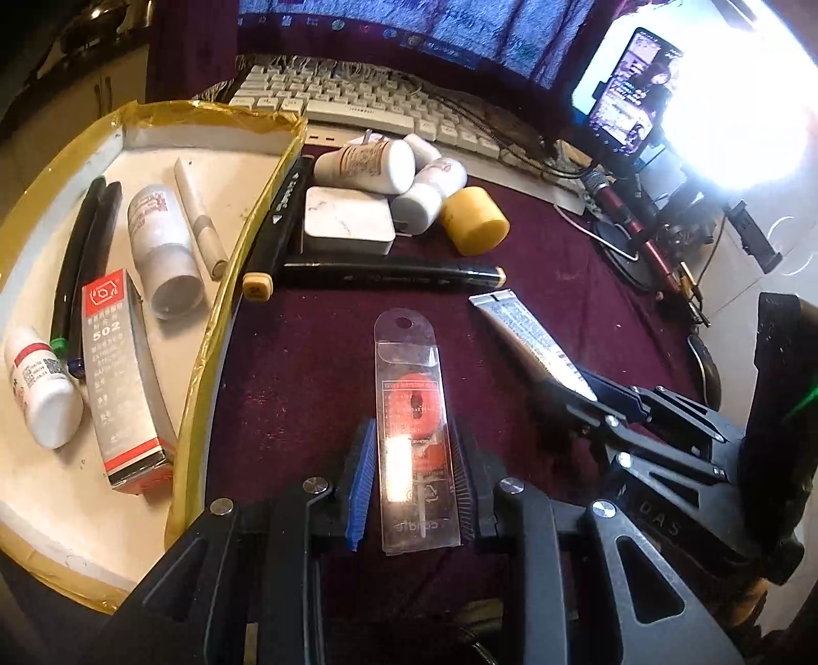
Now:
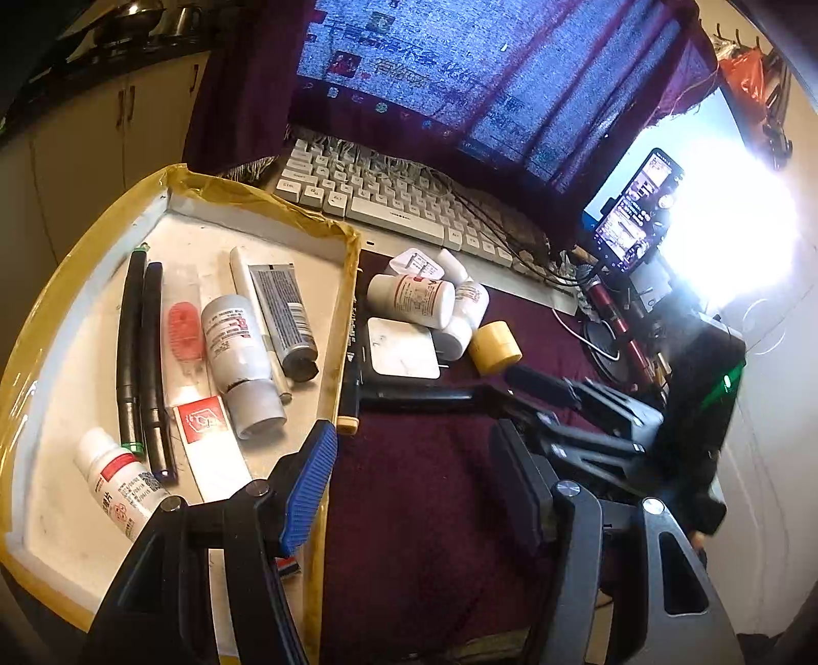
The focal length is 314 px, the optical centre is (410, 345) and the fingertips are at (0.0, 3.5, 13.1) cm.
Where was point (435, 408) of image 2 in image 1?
[392, 282]
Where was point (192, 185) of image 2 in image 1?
[143, 117]
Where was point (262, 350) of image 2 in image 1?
[180, 222]
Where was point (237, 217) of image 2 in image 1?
[185, 134]
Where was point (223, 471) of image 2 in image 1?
[111, 341]
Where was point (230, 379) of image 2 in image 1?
[144, 253]
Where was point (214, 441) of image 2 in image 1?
[110, 312]
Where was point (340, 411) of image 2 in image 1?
[248, 265]
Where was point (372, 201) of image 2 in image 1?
[331, 102]
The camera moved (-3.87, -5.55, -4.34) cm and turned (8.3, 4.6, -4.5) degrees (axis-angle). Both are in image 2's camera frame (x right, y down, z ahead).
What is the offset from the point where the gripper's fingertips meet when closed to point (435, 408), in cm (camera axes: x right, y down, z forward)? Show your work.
Same point in image 1: (392, 282)
Lens distortion: small
Without the rotation = (392, 282) rotated by (-8.3, -4.6, 4.5) degrees = (370, 326)
Disparity in y = 326 - 408 = -82 px
Pixels from centre = 326 - 345 = -19 px
Depth = (focal length × move down - pixels from centre × move ahead) / disparity = (314 × (-5.55) - (-19) × (-4.34)) / (-82) = (-1742.7 - 82.46) / (-82) = -1825.16 / (-82) = 22.3 cm
Right of the camera = (x - centre x) × depth / focal length = (435 - 410) × 22.3 / 314 = 1.8 cm
Down from the camera = (y - centre y) × depth / focal length = (408 - 345) × 22.3 / 314 = 4.5 cm
From the fingertips = (right, down, depth) - fingertips = (1.8, 4.5, 22.3) - (0.0, 3.5, 13.1) = (1.8, 1.0, 9.2) cm
Between the fingers? no
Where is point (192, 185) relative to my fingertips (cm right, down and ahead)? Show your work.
Same point in image 1: (143, 117)
Lens distortion: too large to triangulate
Estimated depth ≈ 17.9 cm
Right of the camera ≈ -17.2 cm
Down from the camera ≈ -12.6 cm
From the fingertips = (right, down, depth) - fingertips = (-17.2, -12.6, 17.9) - (0.0, 3.5, 13.1) = (-17.2, -16.1, 4.8) cm
Between the fingers? no
